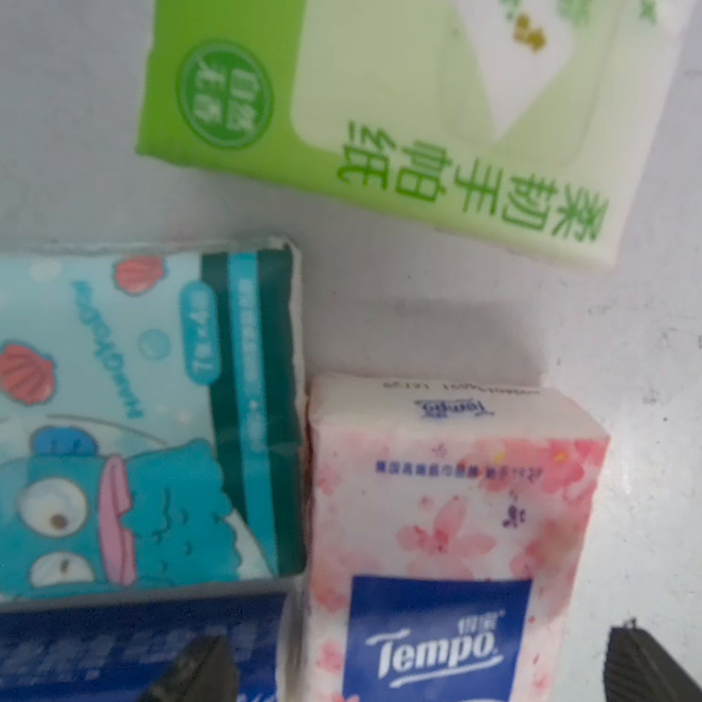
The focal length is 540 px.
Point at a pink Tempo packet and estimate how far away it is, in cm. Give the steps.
Pixel: (449, 579)
Edge pixels: (303, 583), (571, 602)
Span in the image = sqrt((571 - 303)^2 + (602 - 583)^2) = 269 px
Physical span: about 5.0 cm
Distance from the camera = focal length * physical span / span in the image = 540 * 5.0 / 269 = 10.0 cm
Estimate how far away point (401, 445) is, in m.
0.086
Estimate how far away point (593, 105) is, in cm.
7.4
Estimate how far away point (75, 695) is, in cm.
9.4
